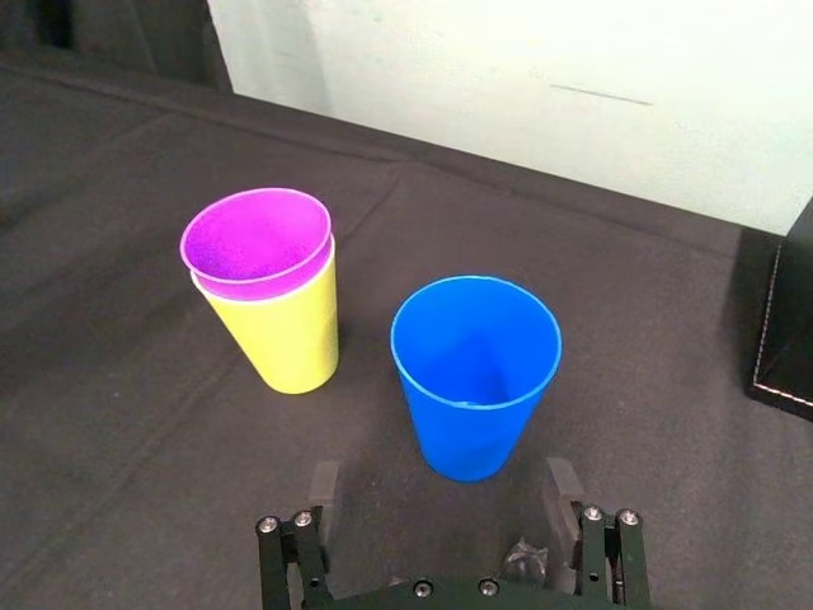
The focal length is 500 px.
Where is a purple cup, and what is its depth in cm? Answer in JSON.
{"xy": [258, 242], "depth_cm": 24.8}
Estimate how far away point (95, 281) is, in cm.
33.2
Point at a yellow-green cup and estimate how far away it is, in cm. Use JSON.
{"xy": [286, 333], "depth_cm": 22.2}
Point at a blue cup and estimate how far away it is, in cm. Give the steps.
Pixel: (475, 342)
Opposite edges: (420, 445), (508, 282)
Size in the image = sqrt((508 - 420)**2 + (445 - 282)**2) = 185 px
Actual size ~ 8.0 cm
Depth = focal length * actual size / size in the image = 500 * 8.0 / 185 = 21.6 cm
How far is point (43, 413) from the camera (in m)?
0.264
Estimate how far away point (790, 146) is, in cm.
52.2
